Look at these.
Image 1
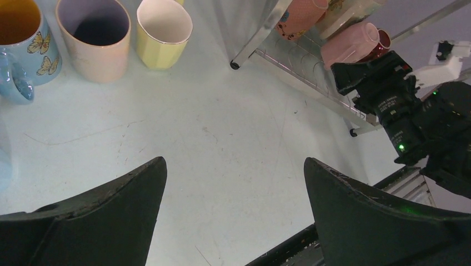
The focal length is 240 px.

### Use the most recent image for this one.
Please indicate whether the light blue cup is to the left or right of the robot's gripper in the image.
left

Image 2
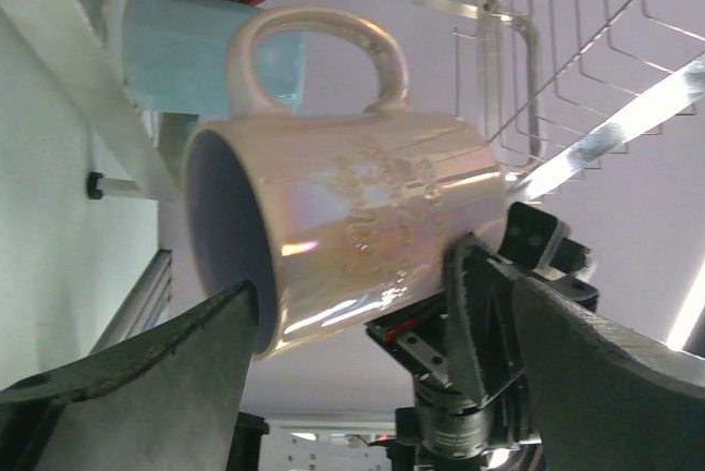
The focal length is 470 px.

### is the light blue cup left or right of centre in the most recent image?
left

